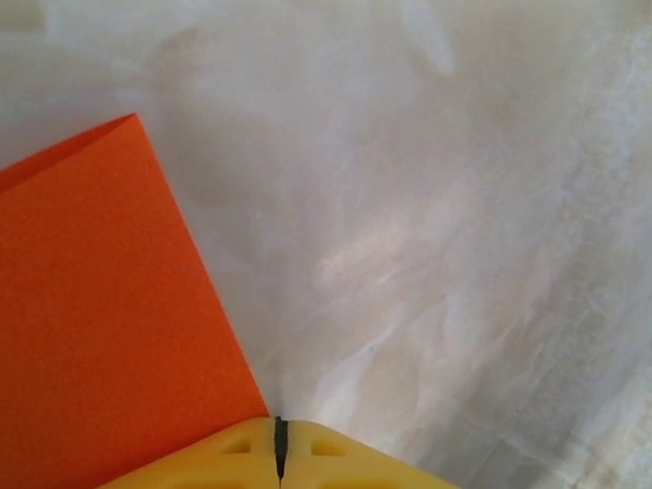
What distance separates the spot at pixel <304, 260> from the camera?
A) 47mm
B) 87mm
C) 165mm
D) 309mm
Answer:
B) 87mm
Need the closer of the spot at pixel <354, 260> and the spot at pixel <575, 425> to the camera.
A) the spot at pixel <354, 260>
B) the spot at pixel <575, 425>
Answer:
A) the spot at pixel <354, 260>
Camera distance of the spot at pixel <285, 58>?
A) 74mm
B) 40mm
Answer:
A) 74mm
